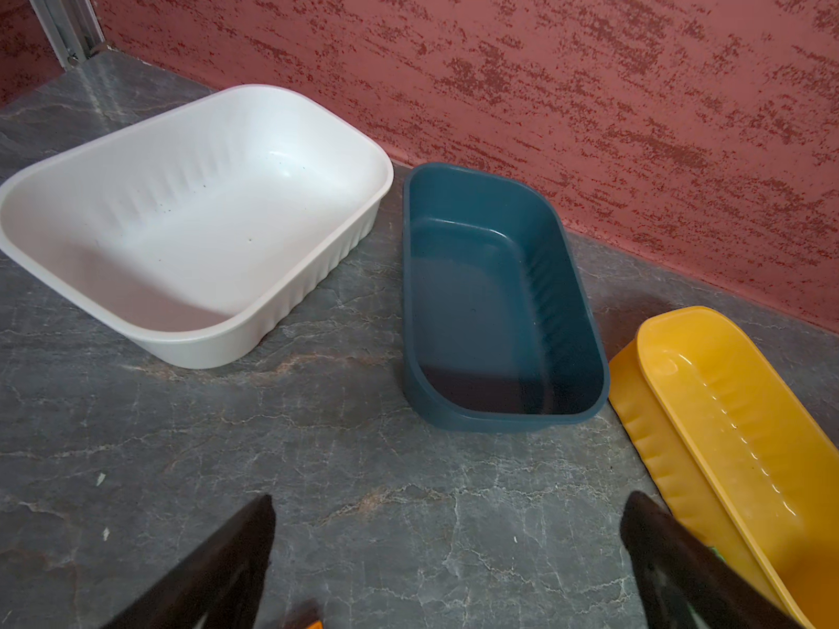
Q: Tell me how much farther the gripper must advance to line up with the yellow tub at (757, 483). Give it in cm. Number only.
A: 17.6
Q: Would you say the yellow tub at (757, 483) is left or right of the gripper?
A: right
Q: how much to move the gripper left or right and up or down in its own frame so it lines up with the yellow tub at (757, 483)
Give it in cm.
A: 31.0 right, then 21.1 down
